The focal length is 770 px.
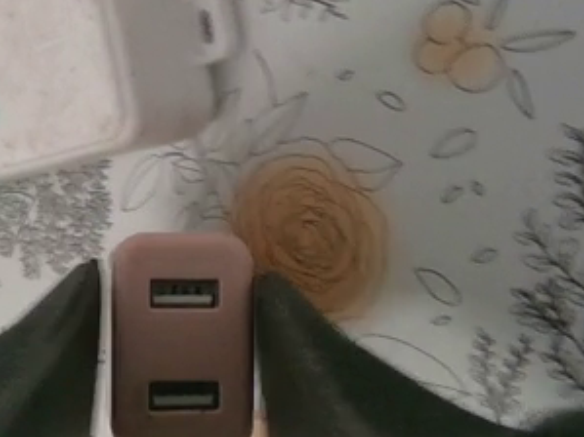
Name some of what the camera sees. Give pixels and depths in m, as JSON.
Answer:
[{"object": "brownish-pink plug", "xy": [180, 342], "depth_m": 0.133}]

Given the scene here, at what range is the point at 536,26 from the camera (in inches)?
5.30

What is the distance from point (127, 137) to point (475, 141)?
6.7 centimetres

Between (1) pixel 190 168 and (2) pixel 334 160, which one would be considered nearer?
(2) pixel 334 160

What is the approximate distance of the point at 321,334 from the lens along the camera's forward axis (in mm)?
109

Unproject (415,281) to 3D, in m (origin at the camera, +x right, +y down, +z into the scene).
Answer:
(0.024, 0.012, 0.157)

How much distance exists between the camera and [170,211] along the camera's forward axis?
0.190 meters

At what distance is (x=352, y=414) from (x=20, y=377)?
38 millimetres

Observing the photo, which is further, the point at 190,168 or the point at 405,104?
the point at 190,168

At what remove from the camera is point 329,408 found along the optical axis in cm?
8.2

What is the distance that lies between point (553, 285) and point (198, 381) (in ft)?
0.212

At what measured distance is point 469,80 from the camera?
143mm

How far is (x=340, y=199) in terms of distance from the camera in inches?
6.39

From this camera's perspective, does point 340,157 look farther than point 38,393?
Yes

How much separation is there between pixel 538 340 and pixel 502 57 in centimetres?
5.1

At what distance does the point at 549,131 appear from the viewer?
137 mm

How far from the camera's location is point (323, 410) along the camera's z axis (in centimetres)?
8.2

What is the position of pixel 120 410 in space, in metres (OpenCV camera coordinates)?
(-0.030, 0.033, 0.131)
